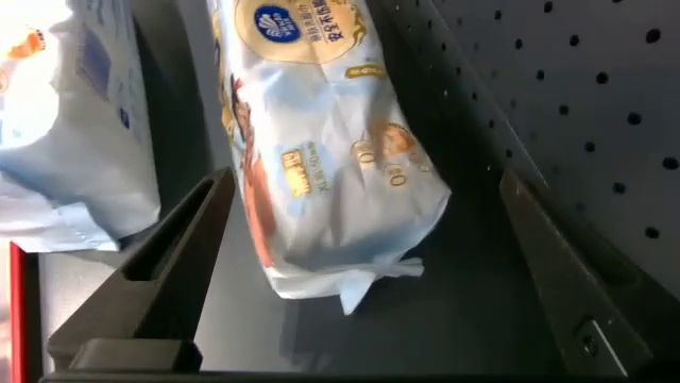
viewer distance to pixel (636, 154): 0.168 m
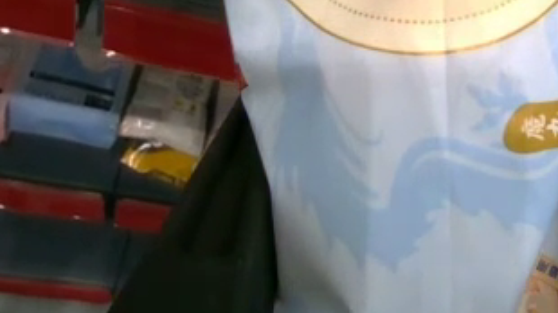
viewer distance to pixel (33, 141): 0.740 m
